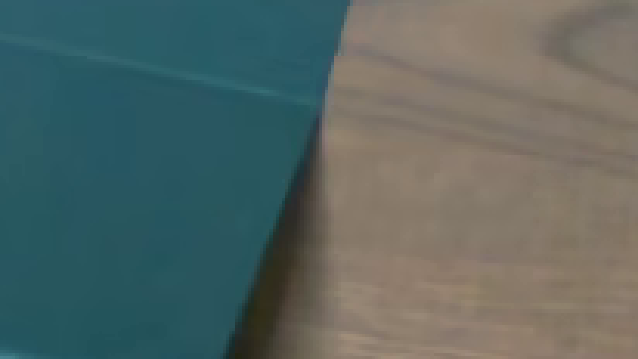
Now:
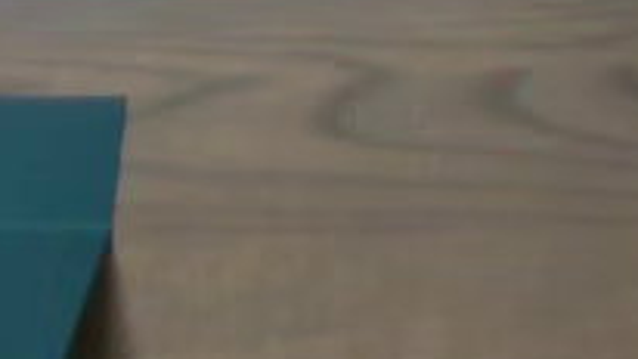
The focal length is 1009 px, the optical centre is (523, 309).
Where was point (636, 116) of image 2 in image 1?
out of view
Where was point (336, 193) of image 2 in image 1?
[555, 119]
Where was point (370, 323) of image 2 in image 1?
[569, 260]
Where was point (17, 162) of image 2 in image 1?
[240, 20]
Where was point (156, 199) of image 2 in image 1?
[374, 88]
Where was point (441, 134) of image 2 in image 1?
out of view
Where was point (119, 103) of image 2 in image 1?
out of view
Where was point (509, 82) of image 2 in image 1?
out of view
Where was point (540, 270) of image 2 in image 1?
out of view
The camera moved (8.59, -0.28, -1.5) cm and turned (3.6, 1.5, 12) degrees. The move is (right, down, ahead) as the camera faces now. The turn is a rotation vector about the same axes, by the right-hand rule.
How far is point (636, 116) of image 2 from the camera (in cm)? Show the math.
Match in image 1: out of view, so can't triangulate
Depth by eye ~ 56.9 cm
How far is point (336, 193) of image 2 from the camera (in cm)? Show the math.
Match in image 1: (555, 119)
Lens distortion: small
Without the rotation = (555, 119) rotated by (-3.6, -1.5, -12) degrees = (495, 184)
Shift in x = 495 - 336 = 159 px
Pixels from centre = 495 - 523 = -28 px
Depth = (focal length * move right - pixels from centre * move ahead) / shift = (1009 * 8.59 - (-28) * (-1.5)) / 159 = (8667.31 - 42) / 159 = 8625.31 / 159 = 54.2 cm
